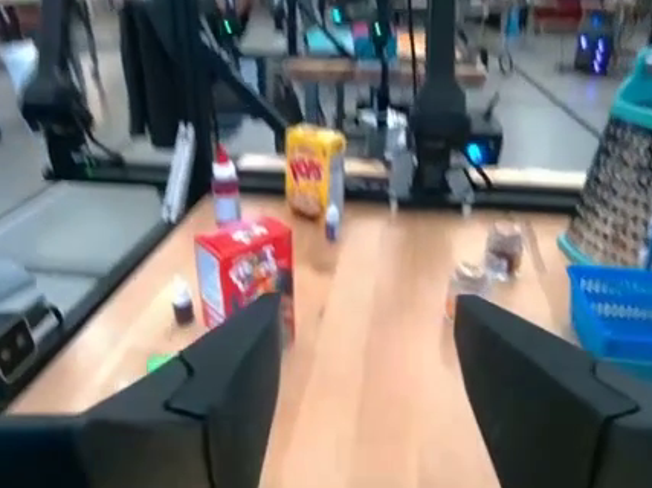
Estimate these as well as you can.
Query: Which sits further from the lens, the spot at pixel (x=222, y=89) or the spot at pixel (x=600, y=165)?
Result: spot at pixel (x=222, y=89)
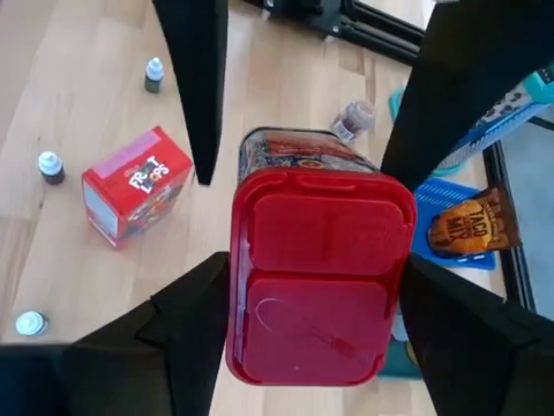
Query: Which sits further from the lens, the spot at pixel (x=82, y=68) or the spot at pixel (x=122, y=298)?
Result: spot at pixel (x=82, y=68)
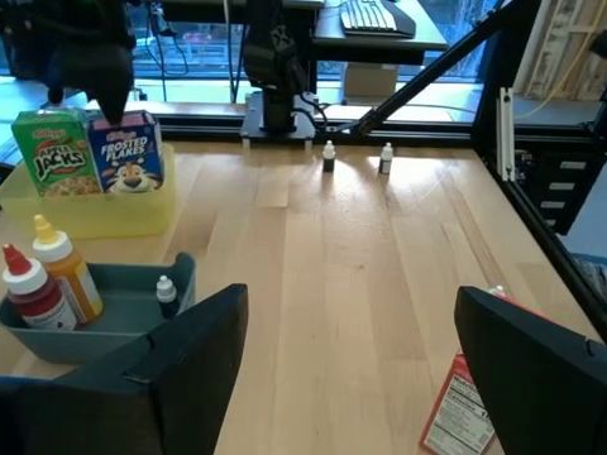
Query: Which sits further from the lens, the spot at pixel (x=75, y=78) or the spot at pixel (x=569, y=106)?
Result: spot at pixel (x=569, y=106)
